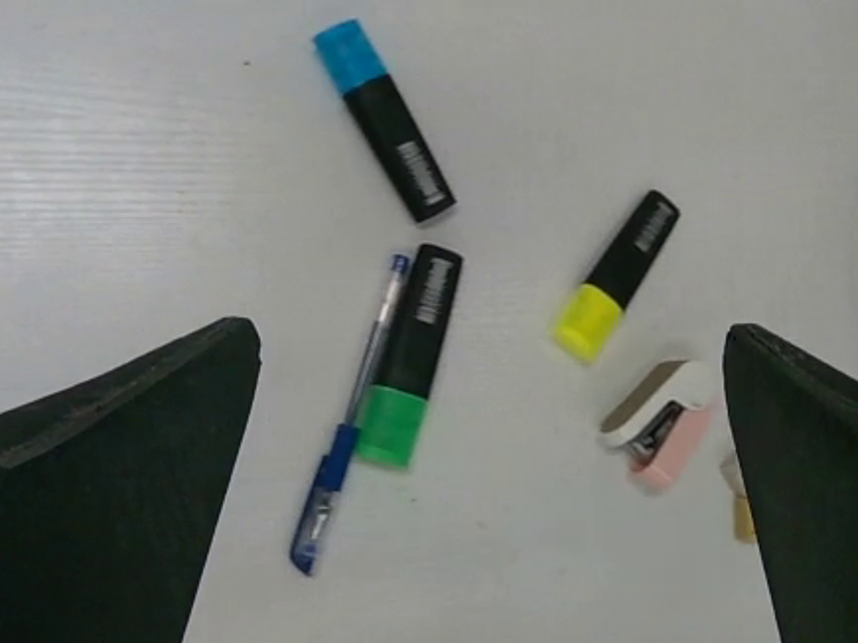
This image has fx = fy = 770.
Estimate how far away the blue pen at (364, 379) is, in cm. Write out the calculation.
True span ≈ 14.6 cm
Opposite edges: (298, 567), (408, 258)
Apparent span = sqrt((408 - 298)^2 + (567 - 258)^2) = 328 px
Depth = focal length * true span / apparent span = 770 * 14.6 / 328 = 34.3 cm
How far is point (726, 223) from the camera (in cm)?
45.9
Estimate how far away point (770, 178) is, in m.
0.479
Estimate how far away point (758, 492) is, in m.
0.128
